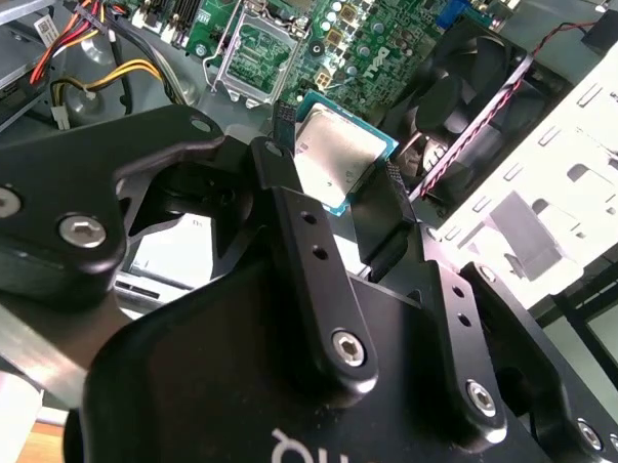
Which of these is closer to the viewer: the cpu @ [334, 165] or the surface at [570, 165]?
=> the cpu @ [334, 165]
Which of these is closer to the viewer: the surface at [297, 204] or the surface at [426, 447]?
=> the surface at [426, 447]
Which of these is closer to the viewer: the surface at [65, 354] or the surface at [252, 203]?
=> the surface at [65, 354]
